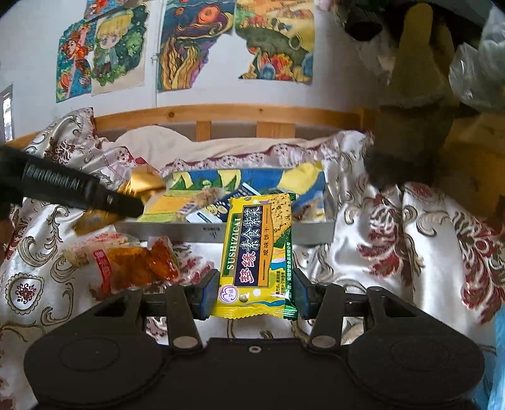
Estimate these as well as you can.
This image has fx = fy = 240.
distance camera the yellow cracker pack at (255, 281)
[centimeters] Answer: 13.6 centimeters.
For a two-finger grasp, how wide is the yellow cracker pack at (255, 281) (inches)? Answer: My estimate is 1.7 inches.
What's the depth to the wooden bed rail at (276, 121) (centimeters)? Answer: Maybe 66.8 centimeters.
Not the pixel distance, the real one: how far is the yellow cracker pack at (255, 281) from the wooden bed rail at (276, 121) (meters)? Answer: My estimate is 0.627 meters.
